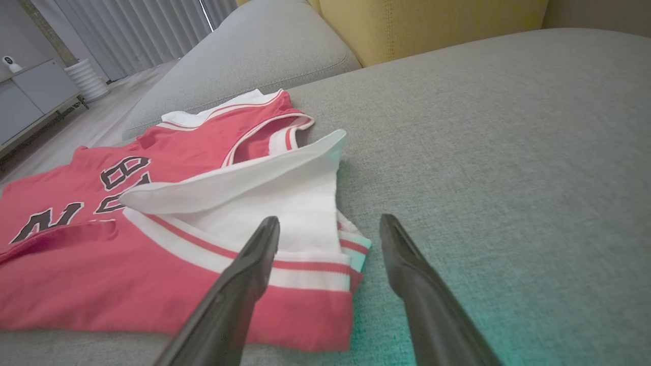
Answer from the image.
Along the camera's viewing axis, the point at column 262, row 252 is 8.6 cm out.
Along the camera's viewing axis, the yellow cushion seen at column 432, row 25 is 40.0 cm out.
Along the camera's viewing axis, the point at column 561, row 38 is 26.2 cm out.
Along the camera's viewing axis, the point at column 576, row 91 is 17.6 cm out.
Along the camera's viewing axis, the point at column 398, row 177 is 15.2 cm out.
Along the camera's viewing axis, the point at column 259, row 138 is 21.3 cm out.
As far as I can tell, the point at column 55, row 139 is 193.6 cm from the camera.
